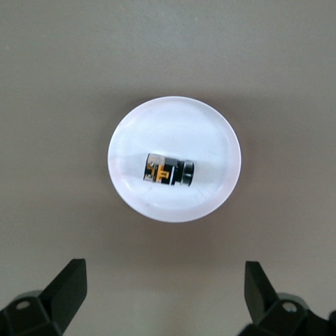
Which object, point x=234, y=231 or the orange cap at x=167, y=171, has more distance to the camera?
point x=234, y=231
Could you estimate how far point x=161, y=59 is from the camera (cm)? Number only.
34.9
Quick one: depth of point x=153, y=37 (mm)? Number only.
340
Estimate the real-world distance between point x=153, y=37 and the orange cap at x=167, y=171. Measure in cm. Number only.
17.1
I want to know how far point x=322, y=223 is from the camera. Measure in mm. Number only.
416
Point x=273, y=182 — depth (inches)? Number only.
15.7
